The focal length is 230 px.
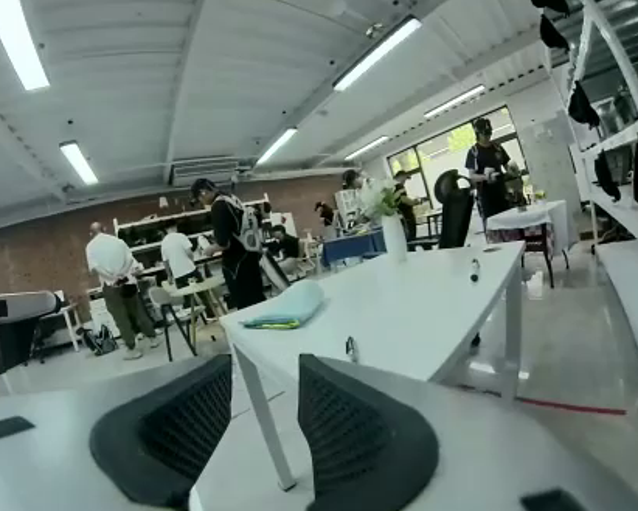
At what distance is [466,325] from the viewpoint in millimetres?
342

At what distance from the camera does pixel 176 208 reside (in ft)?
12.45

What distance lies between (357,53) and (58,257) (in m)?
5.74

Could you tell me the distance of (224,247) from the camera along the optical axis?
1.84 metres

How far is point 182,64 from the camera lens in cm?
152.8

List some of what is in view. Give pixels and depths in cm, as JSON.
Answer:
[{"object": "pouch", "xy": [291, 306], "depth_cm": 54.8}]

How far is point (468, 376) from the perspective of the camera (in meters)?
1.18

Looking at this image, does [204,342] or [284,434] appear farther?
[204,342]

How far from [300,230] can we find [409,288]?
4.46 metres

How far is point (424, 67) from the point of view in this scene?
2917 millimetres

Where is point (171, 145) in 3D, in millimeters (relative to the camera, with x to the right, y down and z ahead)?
(-2021, -1572, 2670)

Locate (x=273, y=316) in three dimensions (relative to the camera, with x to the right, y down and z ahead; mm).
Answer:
(-99, 140, 524)

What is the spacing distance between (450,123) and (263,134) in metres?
4.12

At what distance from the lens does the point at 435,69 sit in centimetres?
301.0

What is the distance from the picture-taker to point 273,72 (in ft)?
7.49

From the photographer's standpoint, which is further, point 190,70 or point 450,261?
point 190,70

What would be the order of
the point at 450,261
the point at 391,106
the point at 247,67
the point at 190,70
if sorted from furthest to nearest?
1. the point at 391,106
2. the point at 247,67
3. the point at 190,70
4. the point at 450,261

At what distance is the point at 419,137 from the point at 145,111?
212.91 inches
